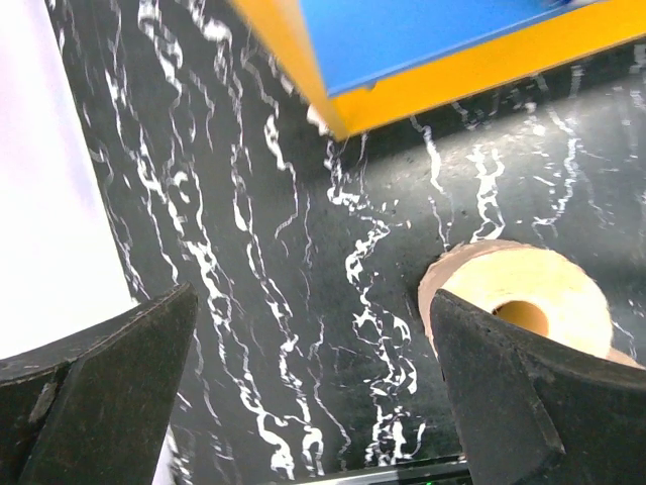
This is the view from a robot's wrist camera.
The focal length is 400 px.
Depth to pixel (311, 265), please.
15.6 in

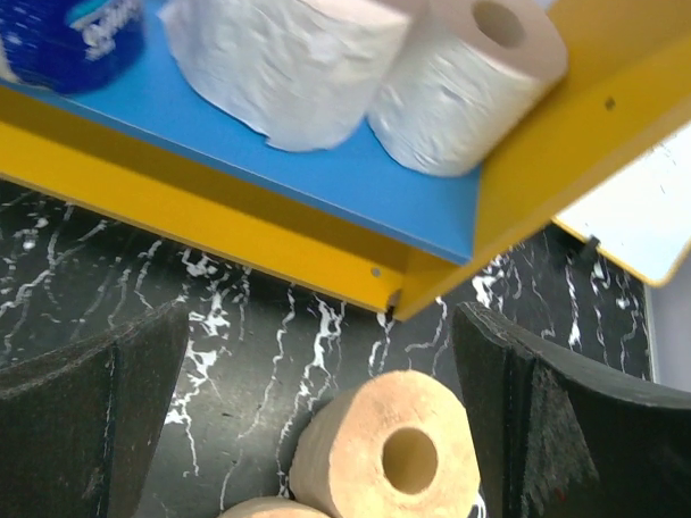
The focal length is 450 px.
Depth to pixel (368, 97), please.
11.7 in

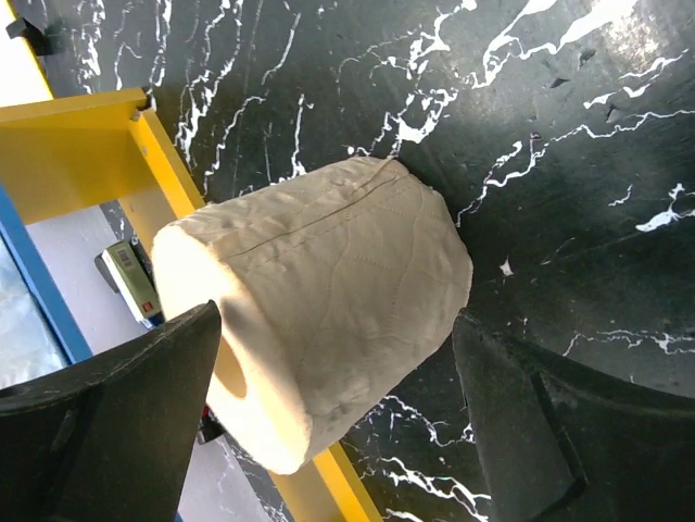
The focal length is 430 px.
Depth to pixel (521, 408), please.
3.7 in

